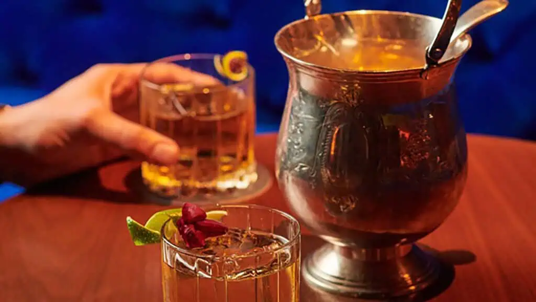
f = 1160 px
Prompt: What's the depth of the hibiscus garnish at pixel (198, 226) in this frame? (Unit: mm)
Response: Roughly 678mm.

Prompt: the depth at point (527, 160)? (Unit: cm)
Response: The camera is 96.1cm from point (527, 160).

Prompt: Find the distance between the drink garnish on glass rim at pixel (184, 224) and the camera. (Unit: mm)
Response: The depth is 678mm.

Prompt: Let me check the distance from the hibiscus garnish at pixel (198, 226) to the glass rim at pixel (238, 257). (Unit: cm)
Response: Around 3.6cm.

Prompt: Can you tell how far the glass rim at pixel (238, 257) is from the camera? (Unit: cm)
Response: Around 65.7cm.

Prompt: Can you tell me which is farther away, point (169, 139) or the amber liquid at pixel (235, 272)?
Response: Farther: point (169, 139)

